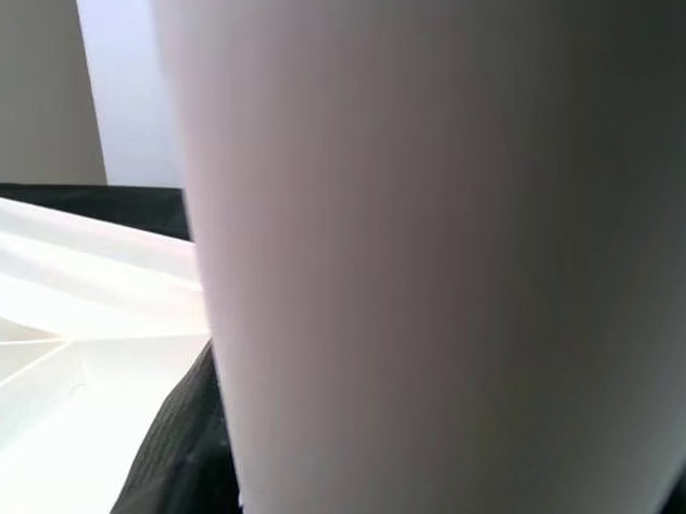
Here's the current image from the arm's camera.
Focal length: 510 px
Let me know the depth of pixel 675,151. Round it.
Answer:
2in
Give me the depth of pixel 260,1. Round it.
Answer:
2in
